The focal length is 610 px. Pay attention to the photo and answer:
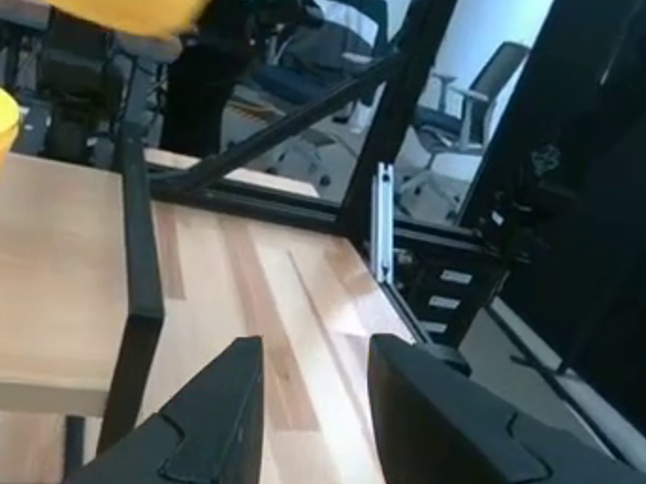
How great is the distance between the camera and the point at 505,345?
2.630 meters

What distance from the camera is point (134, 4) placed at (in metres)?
0.185

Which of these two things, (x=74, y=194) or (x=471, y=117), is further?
(x=471, y=117)

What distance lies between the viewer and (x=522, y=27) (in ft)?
11.401

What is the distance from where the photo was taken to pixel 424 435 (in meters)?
0.081

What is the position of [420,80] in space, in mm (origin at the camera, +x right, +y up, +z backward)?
(112, 188, -730)

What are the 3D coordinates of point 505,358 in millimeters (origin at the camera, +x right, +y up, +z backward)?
(730, -472, -2519)

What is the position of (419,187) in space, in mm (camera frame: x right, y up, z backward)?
(550, 316, -3635)

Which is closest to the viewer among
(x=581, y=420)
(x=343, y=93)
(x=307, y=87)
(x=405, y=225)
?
(x=343, y=93)

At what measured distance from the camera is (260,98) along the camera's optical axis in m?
3.529

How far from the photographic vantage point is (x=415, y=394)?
83 mm

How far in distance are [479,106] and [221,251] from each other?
319.1cm

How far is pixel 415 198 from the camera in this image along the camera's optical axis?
358.0 centimetres

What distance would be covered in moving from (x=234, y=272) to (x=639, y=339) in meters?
2.215

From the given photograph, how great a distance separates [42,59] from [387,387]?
621 mm

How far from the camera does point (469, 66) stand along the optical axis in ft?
12.091

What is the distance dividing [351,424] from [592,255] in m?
2.426

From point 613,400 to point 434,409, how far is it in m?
2.663

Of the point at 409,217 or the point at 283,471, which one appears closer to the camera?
the point at 283,471

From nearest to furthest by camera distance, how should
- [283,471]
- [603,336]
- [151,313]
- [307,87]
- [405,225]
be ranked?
1. [151,313]
2. [283,471]
3. [405,225]
4. [603,336]
5. [307,87]

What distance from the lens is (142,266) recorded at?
0.199 m

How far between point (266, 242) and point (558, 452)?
645mm

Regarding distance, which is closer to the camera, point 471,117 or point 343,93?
point 343,93
